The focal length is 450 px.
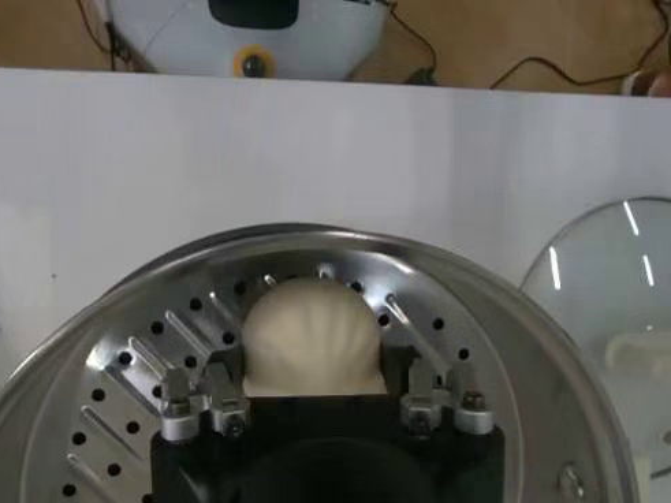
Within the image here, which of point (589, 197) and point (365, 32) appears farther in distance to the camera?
point (365, 32)

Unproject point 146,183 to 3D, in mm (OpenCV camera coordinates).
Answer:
(-155, -56, 360)

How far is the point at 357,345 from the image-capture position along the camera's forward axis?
0.233 meters

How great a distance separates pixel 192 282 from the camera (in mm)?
226

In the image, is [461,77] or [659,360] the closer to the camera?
[659,360]

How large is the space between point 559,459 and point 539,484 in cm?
2.7

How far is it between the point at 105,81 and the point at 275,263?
0.772ft

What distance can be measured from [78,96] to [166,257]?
252 mm

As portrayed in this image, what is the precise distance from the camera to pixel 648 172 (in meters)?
0.475

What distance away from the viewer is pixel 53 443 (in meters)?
0.214

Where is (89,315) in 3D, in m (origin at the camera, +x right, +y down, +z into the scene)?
(-0.086, 0.022, 0.150)

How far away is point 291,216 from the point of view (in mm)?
391

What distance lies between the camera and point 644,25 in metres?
1.361

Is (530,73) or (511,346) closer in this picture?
(511,346)

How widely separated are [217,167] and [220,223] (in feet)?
0.154

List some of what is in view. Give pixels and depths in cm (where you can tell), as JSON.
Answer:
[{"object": "perforated tray", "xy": [123, 395], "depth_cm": 22.4}, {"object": "glass lid", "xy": [641, 315]}]

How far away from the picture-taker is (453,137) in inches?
16.66

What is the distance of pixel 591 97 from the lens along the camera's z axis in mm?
456
